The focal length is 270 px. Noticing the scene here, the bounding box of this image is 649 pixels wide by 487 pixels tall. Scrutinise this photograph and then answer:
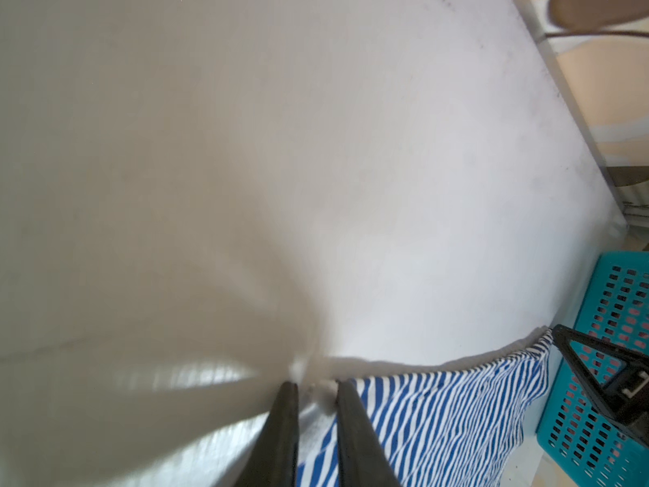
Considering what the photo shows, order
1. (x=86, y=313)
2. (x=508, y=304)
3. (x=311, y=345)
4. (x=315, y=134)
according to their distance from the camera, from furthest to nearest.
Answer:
(x=508, y=304), (x=311, y=345), (x=315, y=134), (x=86, y=313)

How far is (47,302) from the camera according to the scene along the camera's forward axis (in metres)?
0.055

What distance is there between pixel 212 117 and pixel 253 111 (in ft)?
0.036

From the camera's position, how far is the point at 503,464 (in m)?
0.323

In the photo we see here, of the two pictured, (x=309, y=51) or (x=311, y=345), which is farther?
(x=311, y=345)

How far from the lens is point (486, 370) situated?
0.677 feet

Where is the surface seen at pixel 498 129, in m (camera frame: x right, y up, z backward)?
(0.092, 0.057, -0.146)

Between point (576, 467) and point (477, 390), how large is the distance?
12.23 inches

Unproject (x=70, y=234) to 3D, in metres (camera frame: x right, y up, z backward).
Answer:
(-0.052, 0.002, -0.055)

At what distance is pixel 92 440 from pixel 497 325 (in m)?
0.241

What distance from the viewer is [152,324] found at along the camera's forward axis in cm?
6.8

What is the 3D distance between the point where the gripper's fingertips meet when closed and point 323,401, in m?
0.013

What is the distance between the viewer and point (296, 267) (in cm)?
9.0

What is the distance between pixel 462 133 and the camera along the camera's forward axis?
0.419 ft

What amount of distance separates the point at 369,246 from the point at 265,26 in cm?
7.4

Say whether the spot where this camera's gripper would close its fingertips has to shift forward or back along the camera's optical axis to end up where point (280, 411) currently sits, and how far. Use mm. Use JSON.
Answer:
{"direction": "back", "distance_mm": 18}

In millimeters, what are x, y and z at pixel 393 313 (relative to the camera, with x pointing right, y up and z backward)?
(32, -31, -129)

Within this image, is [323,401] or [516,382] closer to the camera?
[323,401]

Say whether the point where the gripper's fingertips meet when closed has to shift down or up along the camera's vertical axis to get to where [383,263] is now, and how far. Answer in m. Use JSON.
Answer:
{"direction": "up", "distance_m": 0.043}

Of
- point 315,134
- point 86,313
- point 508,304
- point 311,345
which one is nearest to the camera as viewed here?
point 86,313

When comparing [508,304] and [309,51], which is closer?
[309,51]

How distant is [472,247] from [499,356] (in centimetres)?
13.2

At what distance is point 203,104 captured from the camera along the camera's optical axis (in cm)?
6.3

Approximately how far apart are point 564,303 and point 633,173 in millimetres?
192

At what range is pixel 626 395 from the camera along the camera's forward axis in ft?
0.876

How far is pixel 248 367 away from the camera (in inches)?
3.48

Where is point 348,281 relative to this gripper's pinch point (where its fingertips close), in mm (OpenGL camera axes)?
(12, 37, -12)
